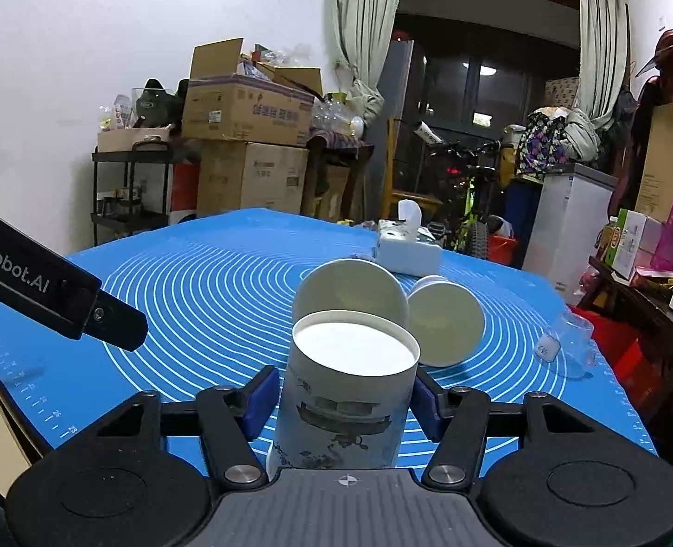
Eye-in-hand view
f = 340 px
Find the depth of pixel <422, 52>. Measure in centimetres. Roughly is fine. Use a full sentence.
Measured from the camera, pixel <422, 52> is 254 centimetres away.
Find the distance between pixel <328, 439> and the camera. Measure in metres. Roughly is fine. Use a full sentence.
In this image, the depth of pixel <328, 439> is roughly 0.12 metres.
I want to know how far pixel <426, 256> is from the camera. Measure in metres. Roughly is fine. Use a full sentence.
In this image, the depth of pixel <426, 256> is roughly 0.47 metres.
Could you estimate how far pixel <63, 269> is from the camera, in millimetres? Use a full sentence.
Pixel <63, 269> sits 84 millimetres from the camera.
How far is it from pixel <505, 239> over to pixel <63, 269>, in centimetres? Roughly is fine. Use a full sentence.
The distance from pixel <505, 239> to pixel <63, 269> is 227 centimetres.
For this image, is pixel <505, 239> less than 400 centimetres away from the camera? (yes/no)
yes
